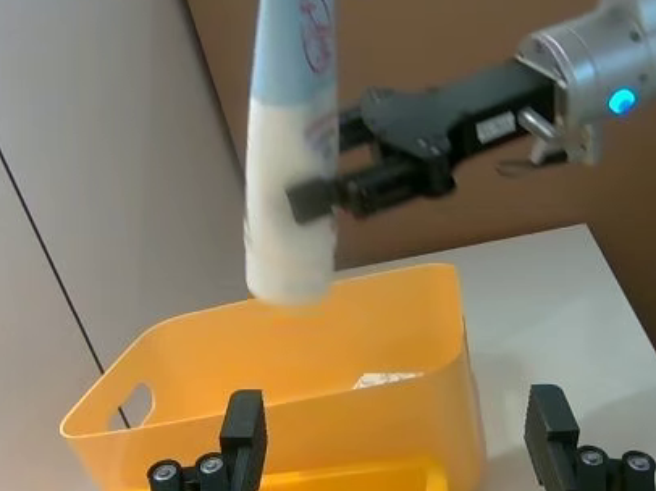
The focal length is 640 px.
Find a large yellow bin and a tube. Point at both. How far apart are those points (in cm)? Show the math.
Large yellow bin: pixel (388, 322), depth ≈ 58.6 cm
Tube: pixel (291, 120), depth ≈ 28.4 cm
Offset in the image plane ≈ 11.7 cm
Depth offset = 58.6 - 28.4 = 30.2 cm
Distance = √(offset in the image plane² + depth offset²) = √(11.7² + 30.2²) = 32.4 cm
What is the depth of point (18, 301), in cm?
52.0
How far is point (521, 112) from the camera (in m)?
0.326
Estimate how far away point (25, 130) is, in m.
0.561
